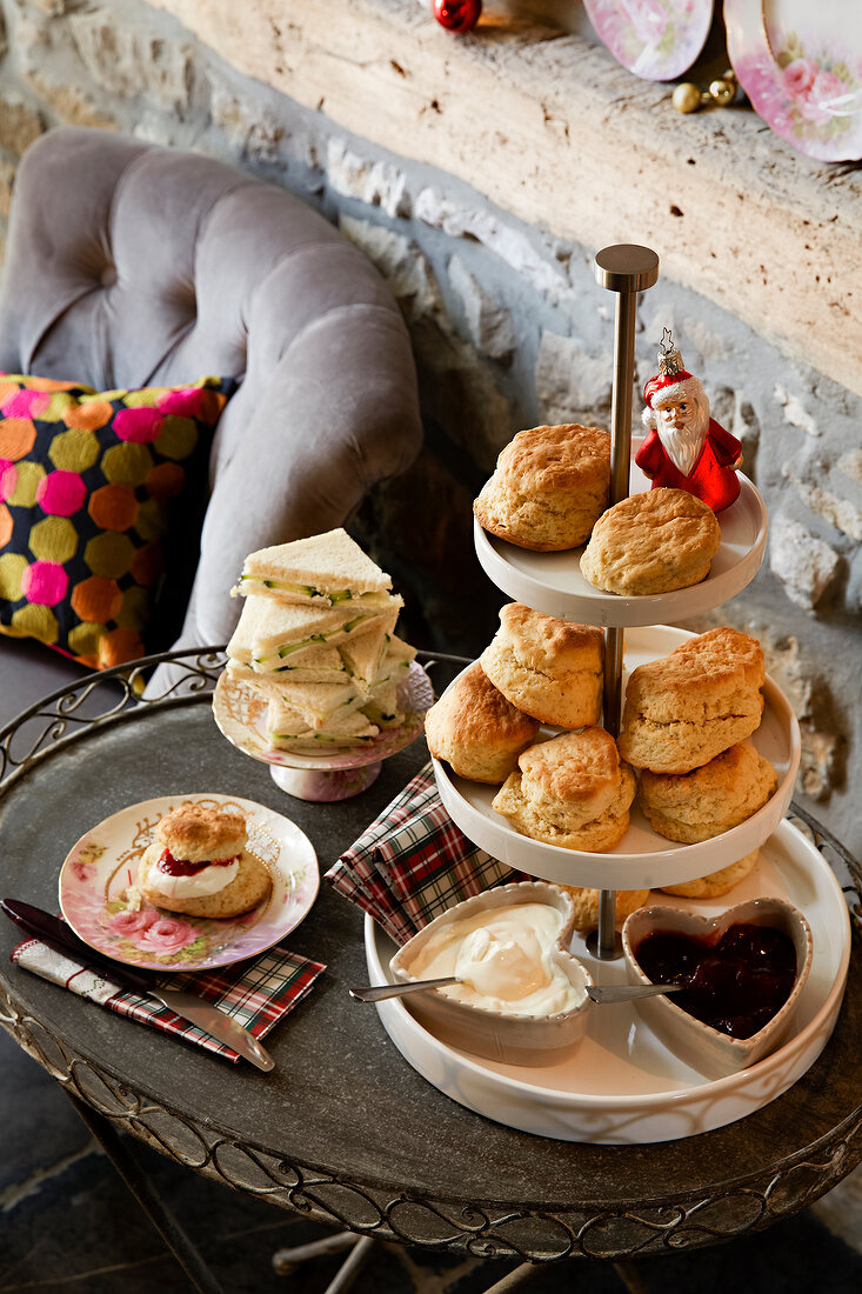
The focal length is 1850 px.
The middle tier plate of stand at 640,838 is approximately seventeen centimetres in width.
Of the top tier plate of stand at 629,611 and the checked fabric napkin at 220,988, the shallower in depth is the top tier plate of stand.
